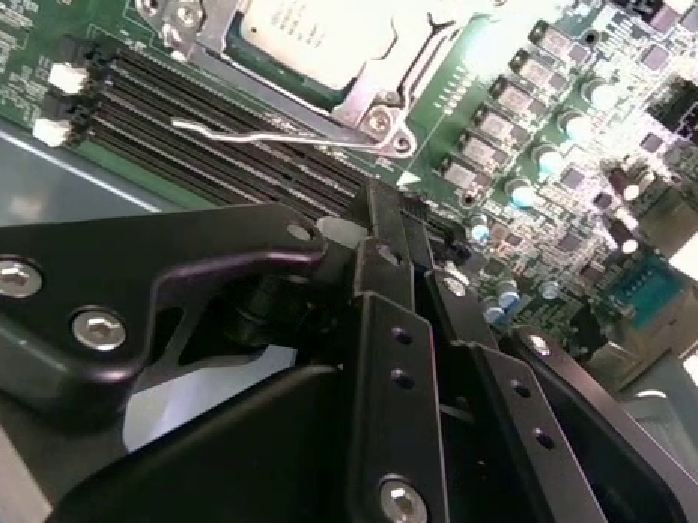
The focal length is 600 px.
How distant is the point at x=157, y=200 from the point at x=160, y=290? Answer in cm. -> 14.6 cm.
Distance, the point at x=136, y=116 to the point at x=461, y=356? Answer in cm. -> 15.2 cm.
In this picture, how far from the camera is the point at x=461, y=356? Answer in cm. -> 10.4 cm.
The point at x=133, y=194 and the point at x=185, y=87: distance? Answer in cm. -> 4.6 cm.
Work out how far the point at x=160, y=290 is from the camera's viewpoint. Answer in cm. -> 8.4 cm.
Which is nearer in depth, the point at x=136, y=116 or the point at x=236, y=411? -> The point at x=236, y=411.
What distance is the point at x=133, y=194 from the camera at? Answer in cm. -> 21.6 cm.
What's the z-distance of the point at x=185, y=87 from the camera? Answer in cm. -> 19.8 cm.
